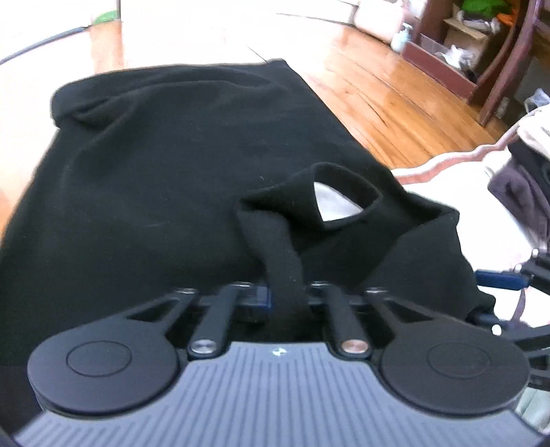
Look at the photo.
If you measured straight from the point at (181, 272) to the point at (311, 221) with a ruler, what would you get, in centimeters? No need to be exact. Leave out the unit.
11
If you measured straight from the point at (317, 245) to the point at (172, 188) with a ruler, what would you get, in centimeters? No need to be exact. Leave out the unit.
13
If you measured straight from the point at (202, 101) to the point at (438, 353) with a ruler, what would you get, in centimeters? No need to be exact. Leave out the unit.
32
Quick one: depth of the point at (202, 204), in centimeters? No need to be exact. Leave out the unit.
21
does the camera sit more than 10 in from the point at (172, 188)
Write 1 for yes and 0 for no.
0
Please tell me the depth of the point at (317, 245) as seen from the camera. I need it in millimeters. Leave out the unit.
205
